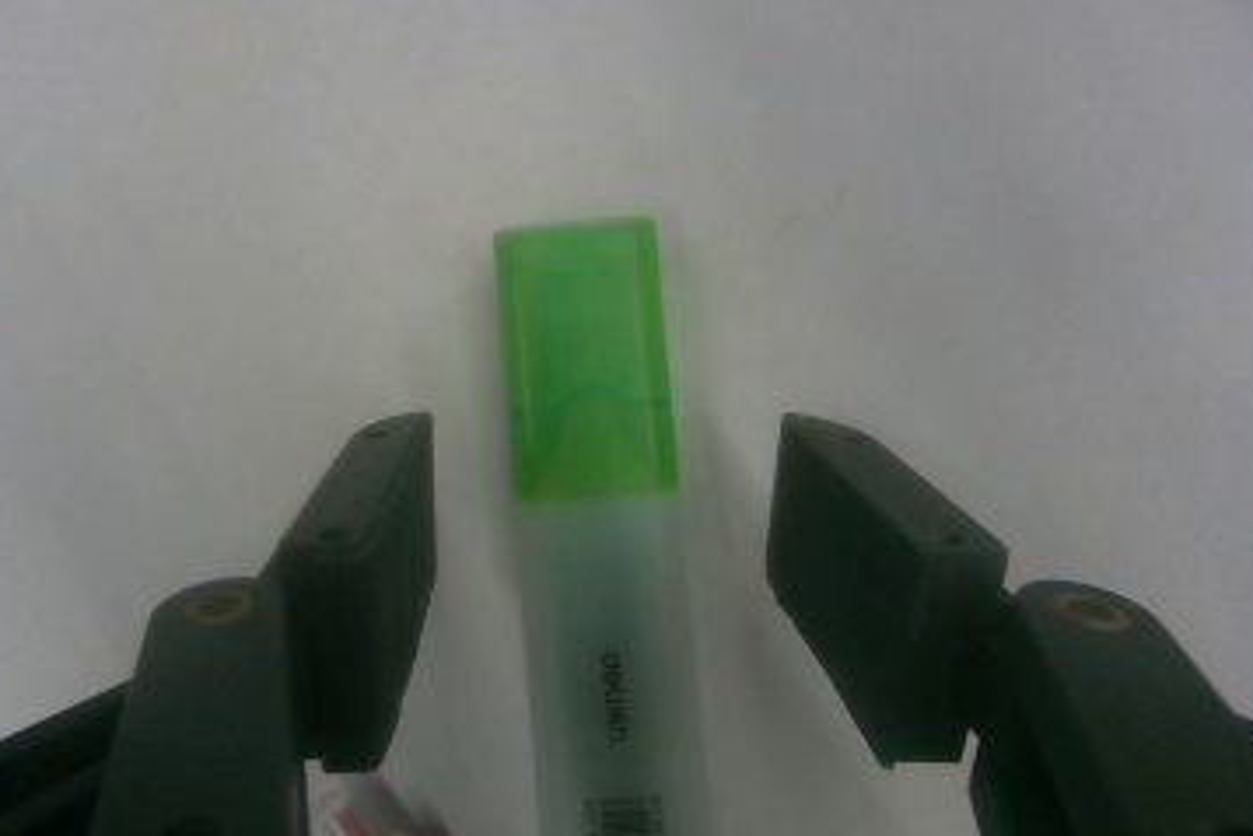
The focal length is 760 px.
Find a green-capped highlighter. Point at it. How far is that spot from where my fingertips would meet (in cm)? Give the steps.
Where the fingertips would meet: pixel (594, 460), depth ≈ 11.2 cm
Green-capped highlighter: pixel (593, 522), depth ≈ 10.7 cm
Forward = object depth − fingertip depth = 10.7 − 11.2 = -0.5 cm
Right of the fingertips ≈ -0.1 cm
Down from the fingertips ≈ 0.8 cm
Total distance = √(forward² + right² + down²) = √((-0.5)² + (-0.1)² + 0.8²) = 0.9 cm
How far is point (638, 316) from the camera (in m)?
0.11
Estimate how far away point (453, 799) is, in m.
0.12
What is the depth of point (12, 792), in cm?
5.8
